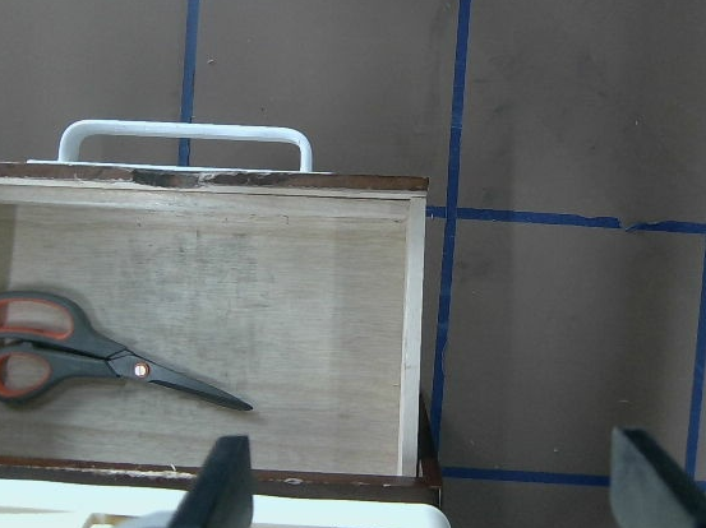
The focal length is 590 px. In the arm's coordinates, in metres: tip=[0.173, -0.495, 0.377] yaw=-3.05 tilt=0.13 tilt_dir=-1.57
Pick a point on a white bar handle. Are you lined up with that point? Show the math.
White bar handle: at (81, 130)
Where the gripper would land: (400, 321)
Offset right in the picture ~ -0.206 m
Offset up in the picture ~ 0.132 m
Picture right, in the arm's axes = (cos(yaw), sin(yaw)) = (cos(-3.05), sin(-3.05)) = (-0.996, -0.091)
Picture up, in the arm's axes = (-sin(yaw), cos(yaw)) = (0.091, -0.996)
Move = offset right * picture right + offset up * picture up = -0.206 * (-0.996, -0.091) + 0.132 * (0.091, -0.996) = (0.217, -0.113) m
New position = tip + move = (0.173, -0.495) + (0.217, -0.113) = (0.390, -0.608) m
Length of the move = sqrt(0.217**2 + (-0.113)**2) = 0.245 m
Lined up (within 0.02 m)? 0.245 >= 0.02, so no
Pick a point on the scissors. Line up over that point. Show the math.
Scissors: at (61, 347)
Where the gripper would land: (400, 321)
Offset right in the picture ~ -0.232 m
Offset up in the picture ~ -0.012 m
Picture right, in the arm's axes = (cos(yaw), sin(yaw)) = (cos(-3.05), sin(-3.05)) = (-0.996, -0.091)
Picture up, in the arm's axes = (-sin(yaw), cos(yaw)) = (0.091, -0.996)
Move = offset right * picture right + offset up * picture up = -0.232 * (-0.996, -0.091) + (-0.012) * (0.091, -0.996) = (0.230, 0.033) m
New position = tip + move = (0.173, -0.495) + (0.230, 0.033) = (0.403, -0.462) m
Length of the move = sqrt(0.230**2 + 0.033**2) = 0.232 m
Lined up before moving (within 0.02 m)? 0.232 >= 0.02, so no
